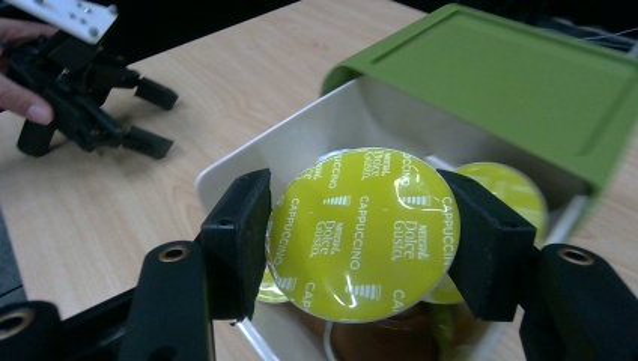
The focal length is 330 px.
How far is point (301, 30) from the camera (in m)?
0.499
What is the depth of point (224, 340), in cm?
21.3
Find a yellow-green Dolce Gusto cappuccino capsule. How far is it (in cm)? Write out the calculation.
Pixel: (361, 241)
Edge pixels: (268, 234), (458, 234)
Size in the image = 458 − 268 = 190 px
Actual size ≈ 4.7 cm
Depth = focal length × actual size / size in the image = 330 × 4.7 / 190 = 8.2 cm
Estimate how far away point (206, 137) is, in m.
0.345
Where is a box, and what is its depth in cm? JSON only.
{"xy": [474, 89], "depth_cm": 17.6}
